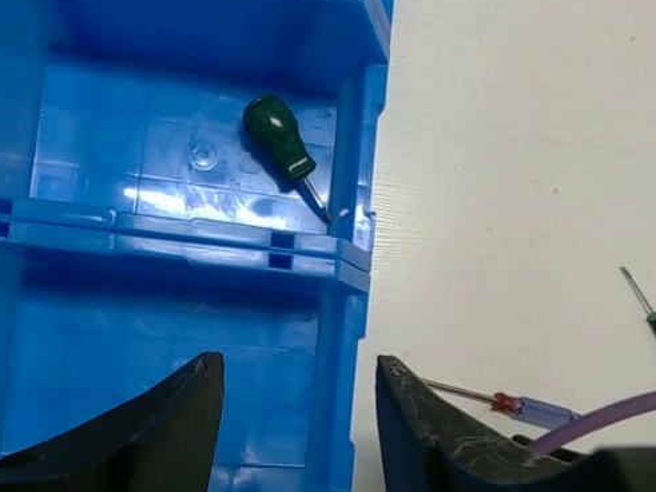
- Measured horizontally, which side edge of the photo is a shorter distance from the blue-handled screwdriver at <527, 409>: right or left?
(A) left
(B) right
- (B) right
- If a gripper meant to grasp the leftmost of the blue-handled screwdriver at <527, 409> or the stubby green screwdriver at <270, 125> in the image slipped onto the other one, which did it end up grasping?
(A) the blue-handled screwdriver
(B) the stubby green screwdriver
- (A) the blue-handled screwdriver
